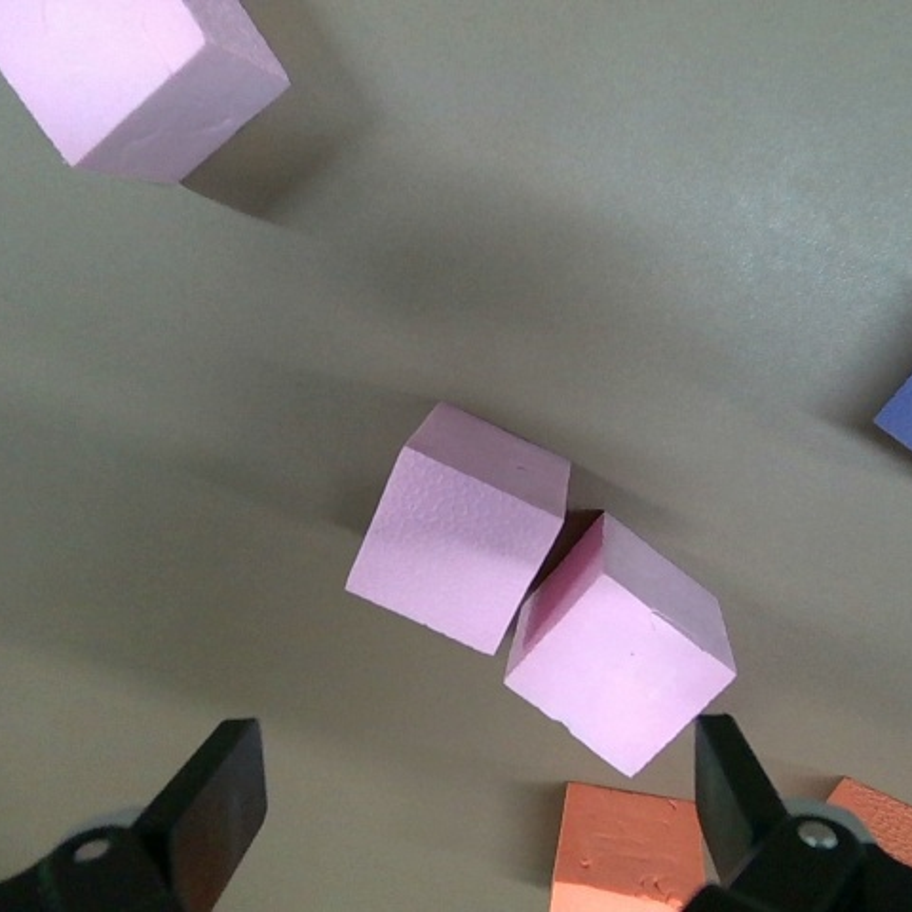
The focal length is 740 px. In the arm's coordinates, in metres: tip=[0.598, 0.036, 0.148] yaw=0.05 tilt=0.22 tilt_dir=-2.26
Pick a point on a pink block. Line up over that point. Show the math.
Pink block: at (620, 646)
Where the gripper would land: (532, 563)
Offset right in the picture: about 0.030 m
Offset up in the picture: about -0.032 m
Picture right, in the arm's axes = (cos(yaw), sin(yaw)) = (cos(0.05), sin(0.05)) = (0.999, 0.050)
Picture up, in the arm's axes = (-sin(yaw), cos(yaw)) = (-0.050, 0.999)
Move = offset right * picture right + offset up * picture up = 0.030 * (0.999, 0.050) + (-0.032) * (-0.050, 0.999) = (0.032, -0.030) m
New position = tip + move = (0.598, 0.036) + (0.032, -0.030) = (0.630, 0.006) m
Distance to move = sqrt(0.032^2 + (-0.030)^2) = 0.044 m
Already lined up (within 0.02 m)? 0.044 >= 0.02, so no
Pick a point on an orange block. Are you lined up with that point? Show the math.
Orange block: at (627, 844)
Where the gripper would land: (532, 563)
Offset right in the picture: about 0.037 m
Offset up in the picture: about -0.143 m
Picture right, in the arm's axes = (cos(yaw), sin(yaw)) = (cos(0.05), sin(0.05)) = (0.999, 0.050)
Picture up, in the arm's axes = (-sin(yaw), cos(yaw)) = (-0.050, 0.999)
Move = offset right * picture right + offset up * picture up = 0.037 * (0.999, 0.050) + (-0.143) * (-0.050, 0.999) = (0.044, -0.141) m
New position = tip + move = (0.598, 0.036) + (0.044, -0.141) = (0.642, -0.105) m
Distance to move = sqrt(0.044^2 + (-0.141)^2) = 0.148 m
Lined up (within 0.02 m)? 0.148 >= 0.02, so no
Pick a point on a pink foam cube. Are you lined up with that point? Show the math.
Pink foam cube: at (472, 512)
Where the gripper would land: (532, 563)
Offset right in the picture: about -0.020 m
Offset up in the picture: about 0.018 m
Picture right, in the arm's axes = (cos(yaw), sin(yaw)) = (cos(0.05), sin(0.05)) = (0.999, 0.050)
Picture up, in the arm's axes = (-sin(yaw), cos(yaw)) = (-0.050, 0.999)
Move = offset right * picture right + offset up * picture up = -0.020 * (0.999, 0.050) + 0.018 * (-0.050, 0.999) = (-0.021, 0.017) m
New position = tip + move = (0.598, 0.036) + (-0.021, 0.017) = (0.577, 0.053) m
Distance to move = sqrt((-0.021)^2 + 0.017^2) = 0.027 m
Lined up (within 0.02 m)? 0.027 >= 0.02, so no
